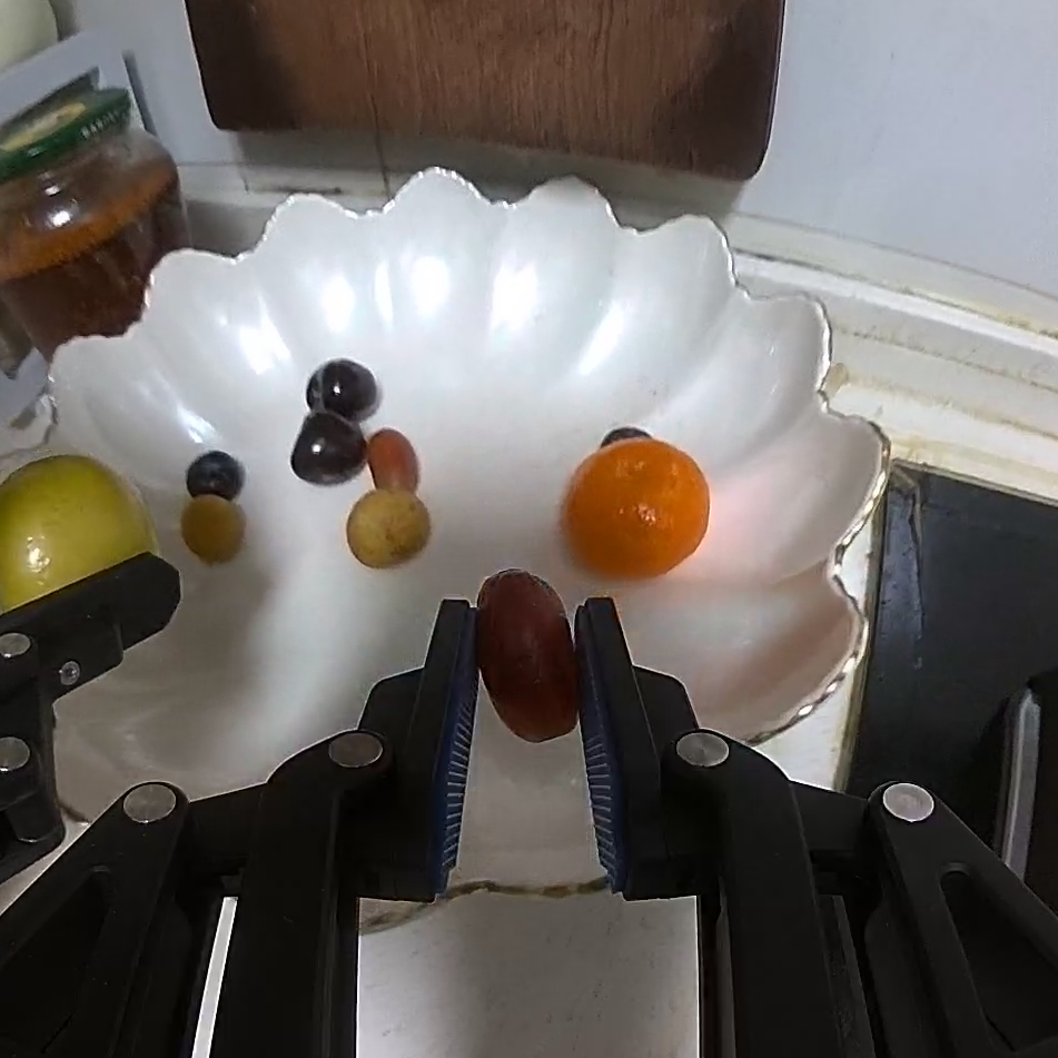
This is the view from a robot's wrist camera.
If this photo were flipped left to right, would the green apple appear to the right or left of the dark red oval fruit at pixel <530, 652>?
right
To close the gap between the green-lidded jar and the dark red oval fruit at pixel <530, 652> by moving only the dark red oval fruit at pixel <530, 652>, which way should the arm slide it in the image, right or left?
left
Reading the picture as a north-up map, is the green-lidded jar further south than the green apple?
no
A tight bounding box around the green-lidded jar must grow to also include the orange mandarin at pixel <638, 507>. Which side edge has to be pushed outward, the left or right one?
right
With y measured downward from the top of the image, whose center has the higher y number, the dark red oval fruit at pixel <530, 652> or the green-lidded jar?
the dark red oval fruit
Suppose a pointer is wrongly resting on the green apple instead of the orange mandarin at pixel <638, 507>. To fix it, should it slide right or left in the picture?
right
